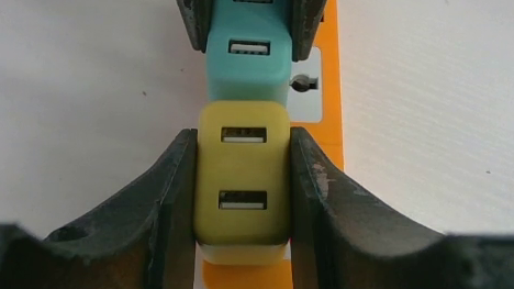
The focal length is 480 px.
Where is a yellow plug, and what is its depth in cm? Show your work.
Pixel: (242, 165)
Endpoints: (241, 101), (241, 264)
Size in the image = 264 - 101 = 163 px
Actual size ≈ 4.4 cm
Distance from the camera = focal length × actual size / size in the image = 480 × 4.4 / 163 = 13.0 cm
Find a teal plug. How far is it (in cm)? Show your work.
Pixel: (248, 49)
Endpoints: (209, 34), (290, 38)
Size in the image = √((290 - 209)² + (38 - 34)²) = 81 px
Actual size ≈ 2.4 cm
Distance from the camera = focal length × actual size / size in the image = 480 × 2.4 / 81 = 14.2 cm
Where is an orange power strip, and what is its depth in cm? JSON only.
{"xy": [255, 286], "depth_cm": 14.9}
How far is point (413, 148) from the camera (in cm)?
21.1
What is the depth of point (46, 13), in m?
0.233
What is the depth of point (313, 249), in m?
0.083
